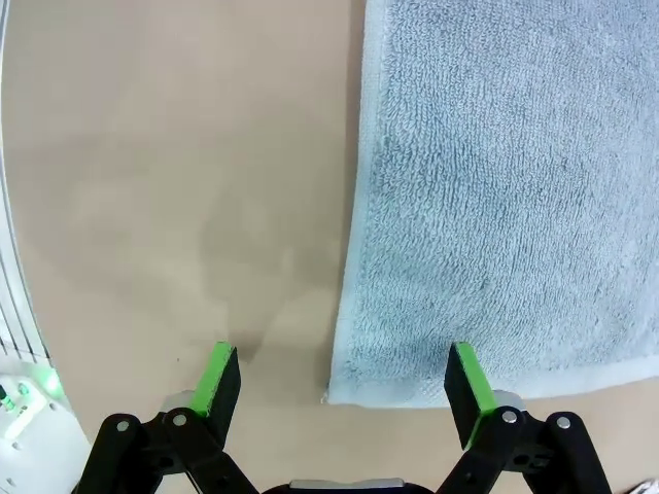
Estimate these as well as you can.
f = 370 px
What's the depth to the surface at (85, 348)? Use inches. The depth is 5.9 in.
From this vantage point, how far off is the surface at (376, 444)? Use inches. Around 6.8 in.
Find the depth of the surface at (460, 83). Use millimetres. Roughly 110 mm from the viewpoint.
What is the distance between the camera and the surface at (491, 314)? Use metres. Approximately 0.144 m.
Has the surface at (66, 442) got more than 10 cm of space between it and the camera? yes
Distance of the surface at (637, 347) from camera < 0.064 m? no
